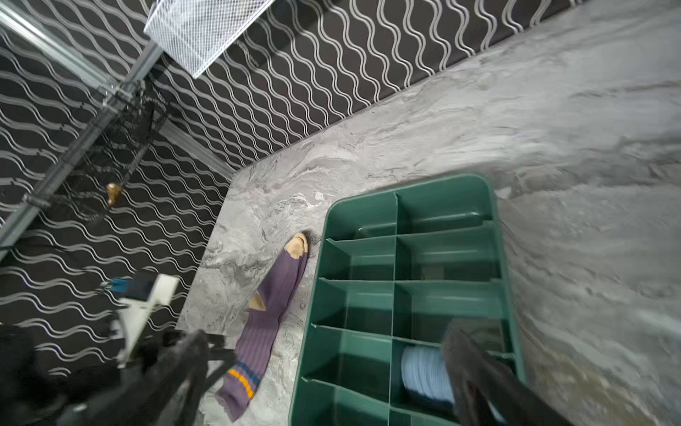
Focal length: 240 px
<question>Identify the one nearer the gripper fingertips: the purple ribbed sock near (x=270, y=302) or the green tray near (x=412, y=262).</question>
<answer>It's the green tray.</answer>
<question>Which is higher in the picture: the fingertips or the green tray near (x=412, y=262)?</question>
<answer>The green tray near (x=412, y=262) is higher in the picture.</answer>
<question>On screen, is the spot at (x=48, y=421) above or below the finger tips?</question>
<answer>In the photo, the spot at (x=48, y=421) is below the finger tips.</answer>
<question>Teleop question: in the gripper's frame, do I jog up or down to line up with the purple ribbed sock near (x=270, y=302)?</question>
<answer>It's down in the gripper's frame.</answer>
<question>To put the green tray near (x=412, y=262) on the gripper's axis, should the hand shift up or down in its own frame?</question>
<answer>It's down in the gripper's frame.</answer>
